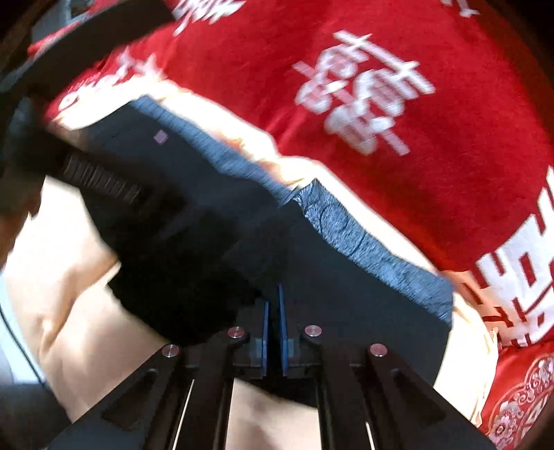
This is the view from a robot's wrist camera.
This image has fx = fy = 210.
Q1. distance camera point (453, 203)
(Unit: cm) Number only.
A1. 22.0

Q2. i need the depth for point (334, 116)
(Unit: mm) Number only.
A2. 262

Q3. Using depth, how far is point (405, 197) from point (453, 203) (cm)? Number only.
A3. 7.9

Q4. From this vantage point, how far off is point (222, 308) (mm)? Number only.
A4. 153

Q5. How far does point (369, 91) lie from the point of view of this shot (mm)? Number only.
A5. 211

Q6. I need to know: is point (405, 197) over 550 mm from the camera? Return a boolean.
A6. false

